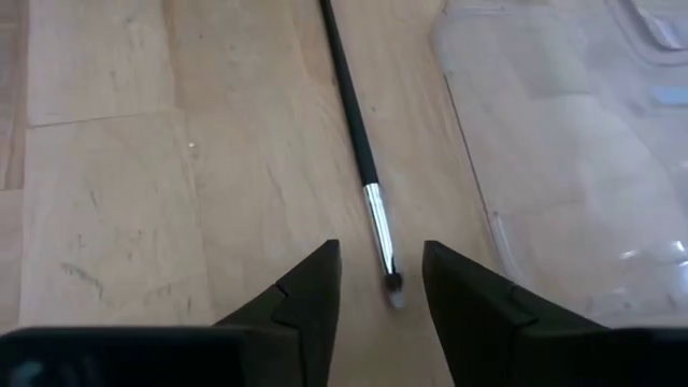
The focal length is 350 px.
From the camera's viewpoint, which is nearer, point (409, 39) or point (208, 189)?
point (208, 189)

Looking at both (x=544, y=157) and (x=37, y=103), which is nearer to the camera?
(x=37, y=103)

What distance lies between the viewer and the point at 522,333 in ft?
0.182

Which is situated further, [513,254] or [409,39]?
[409,39]

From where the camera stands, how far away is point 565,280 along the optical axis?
0.379ft

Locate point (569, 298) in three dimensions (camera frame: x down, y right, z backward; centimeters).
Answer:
(3.4, 7.3, -11.3)

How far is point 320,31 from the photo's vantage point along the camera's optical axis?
0.140 m

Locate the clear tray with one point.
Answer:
(582, 140)

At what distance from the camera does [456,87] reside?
0.460 ft

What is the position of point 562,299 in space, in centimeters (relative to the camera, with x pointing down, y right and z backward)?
(3.4, 7.1, -11.3)

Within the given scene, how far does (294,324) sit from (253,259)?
1.91 inches

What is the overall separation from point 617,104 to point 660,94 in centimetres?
2.6

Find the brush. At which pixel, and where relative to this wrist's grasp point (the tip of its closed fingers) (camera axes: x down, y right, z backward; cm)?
(360, 151), offset (-3.4, -0.6, -1.1)

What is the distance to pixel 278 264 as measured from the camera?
0.104 meters

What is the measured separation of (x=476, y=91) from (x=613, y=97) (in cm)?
6.5

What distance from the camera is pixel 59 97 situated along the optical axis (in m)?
0.112

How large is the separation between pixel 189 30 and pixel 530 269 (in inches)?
5.86

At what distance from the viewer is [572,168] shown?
13.3cm

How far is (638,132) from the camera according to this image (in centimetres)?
14.5
